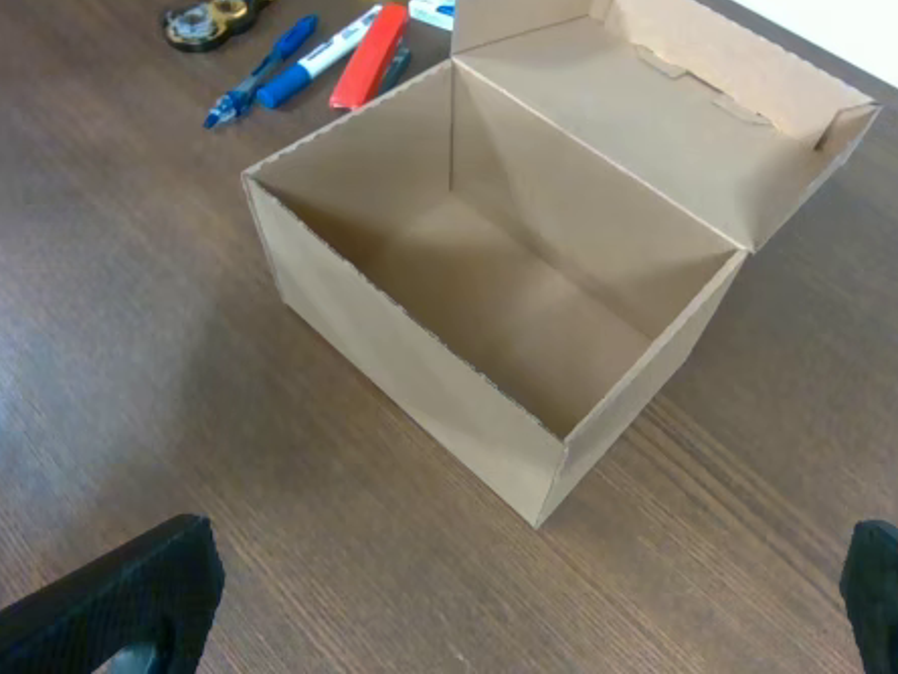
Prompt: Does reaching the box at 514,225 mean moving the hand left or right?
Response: Left.

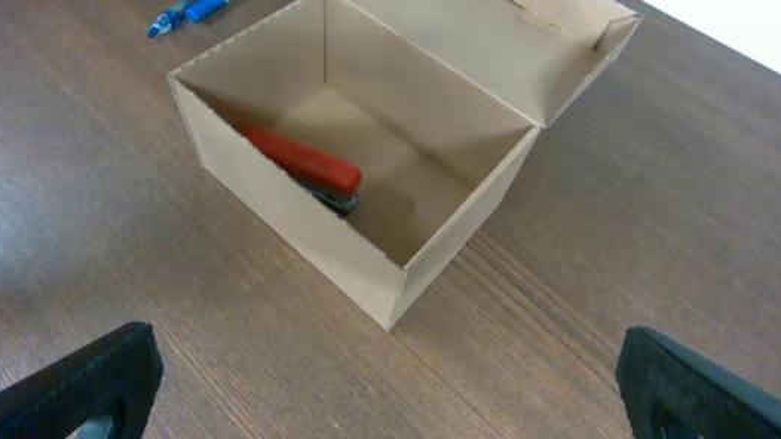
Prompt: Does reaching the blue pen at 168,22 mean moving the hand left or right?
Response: Left.

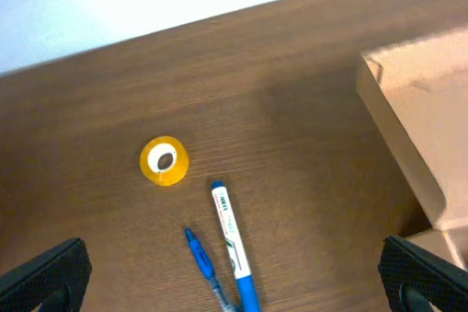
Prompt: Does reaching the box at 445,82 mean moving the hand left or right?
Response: Right.

